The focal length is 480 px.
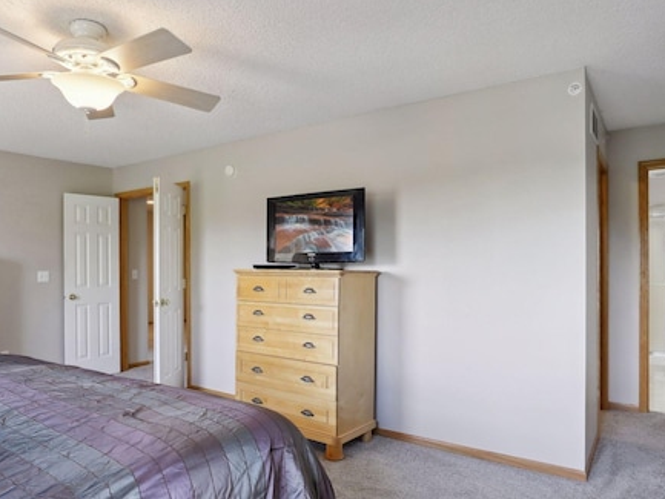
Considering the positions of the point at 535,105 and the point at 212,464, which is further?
the point at 535,105

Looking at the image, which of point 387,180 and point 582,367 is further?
point 387,180

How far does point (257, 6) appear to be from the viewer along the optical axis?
6.93ft

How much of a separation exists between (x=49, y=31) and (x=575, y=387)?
10.8 feet

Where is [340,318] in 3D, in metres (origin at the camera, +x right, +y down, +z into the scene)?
(0.04, 0.44, 3.06)

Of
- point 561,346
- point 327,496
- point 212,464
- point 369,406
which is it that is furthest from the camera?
point 369,406

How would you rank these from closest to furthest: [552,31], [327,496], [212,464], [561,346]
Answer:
[212,464] < [327,496] < [552,31] < [561,346]

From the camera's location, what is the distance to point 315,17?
7.26 ft

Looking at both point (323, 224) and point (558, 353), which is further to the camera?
point (323, 224)

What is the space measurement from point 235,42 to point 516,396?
2.57 meters

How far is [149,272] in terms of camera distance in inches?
231

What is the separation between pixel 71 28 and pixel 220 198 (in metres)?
2.35

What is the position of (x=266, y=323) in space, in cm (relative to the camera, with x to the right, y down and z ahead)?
(-47, 52, 335)

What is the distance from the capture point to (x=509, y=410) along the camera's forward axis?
2.99 m

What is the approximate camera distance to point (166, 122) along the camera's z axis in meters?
3.75

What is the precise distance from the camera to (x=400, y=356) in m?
3.40

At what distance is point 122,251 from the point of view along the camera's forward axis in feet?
17.8

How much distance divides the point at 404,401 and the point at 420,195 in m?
1.43

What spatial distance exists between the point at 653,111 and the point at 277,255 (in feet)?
9.67

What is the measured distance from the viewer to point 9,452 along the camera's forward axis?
4.11ft

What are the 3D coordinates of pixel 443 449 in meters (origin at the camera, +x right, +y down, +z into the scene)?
(0.73, 1.32, 3.18)

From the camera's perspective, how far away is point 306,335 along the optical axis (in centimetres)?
315

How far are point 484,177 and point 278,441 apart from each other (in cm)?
221
